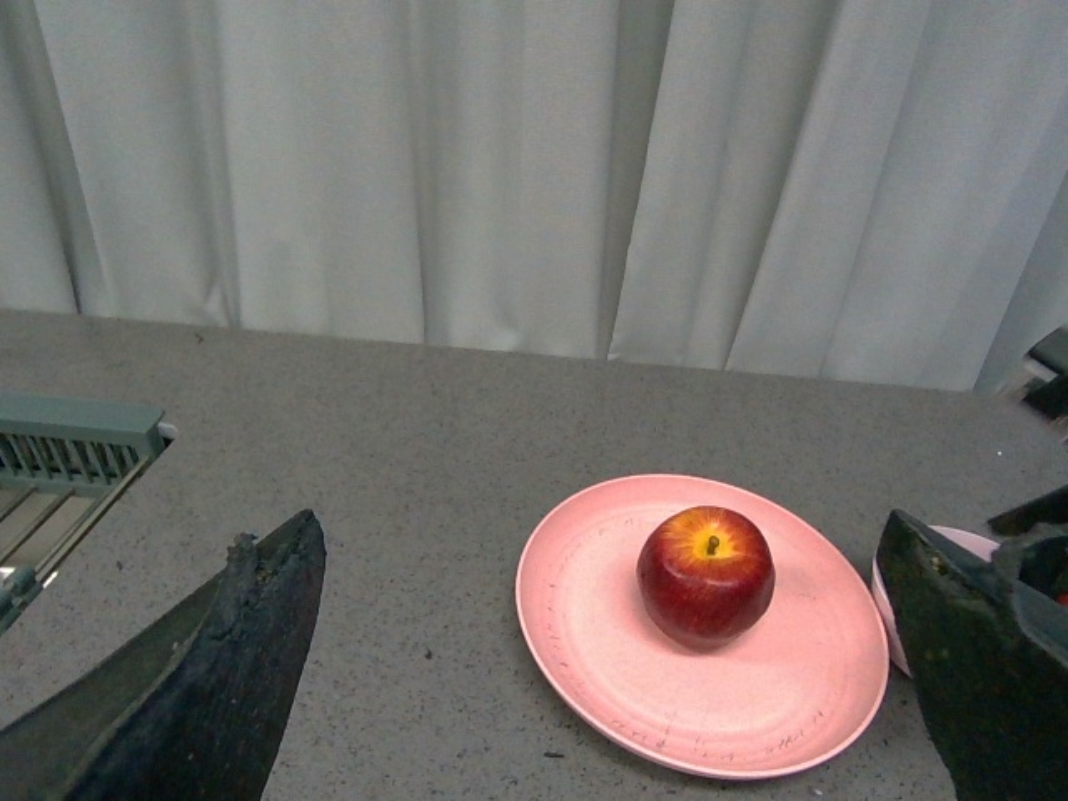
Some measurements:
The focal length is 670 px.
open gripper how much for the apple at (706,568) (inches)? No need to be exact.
3 in
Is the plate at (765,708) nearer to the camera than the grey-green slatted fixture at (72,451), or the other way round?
The plate
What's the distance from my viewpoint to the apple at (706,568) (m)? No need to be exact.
0.38 m
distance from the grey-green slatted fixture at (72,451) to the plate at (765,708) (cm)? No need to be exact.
61 cm
